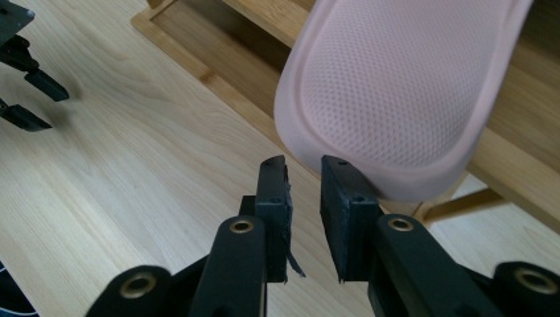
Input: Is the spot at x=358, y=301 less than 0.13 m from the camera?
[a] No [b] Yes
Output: a
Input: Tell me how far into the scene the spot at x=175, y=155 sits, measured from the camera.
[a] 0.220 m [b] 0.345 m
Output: b
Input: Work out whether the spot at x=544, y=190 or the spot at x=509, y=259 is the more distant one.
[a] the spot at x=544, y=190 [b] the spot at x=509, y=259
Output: b
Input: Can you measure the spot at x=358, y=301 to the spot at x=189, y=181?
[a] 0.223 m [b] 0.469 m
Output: a
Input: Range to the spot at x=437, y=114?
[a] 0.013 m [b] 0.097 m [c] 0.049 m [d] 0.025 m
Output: b
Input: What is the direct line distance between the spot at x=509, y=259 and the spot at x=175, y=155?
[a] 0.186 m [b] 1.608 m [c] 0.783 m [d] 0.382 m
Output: d
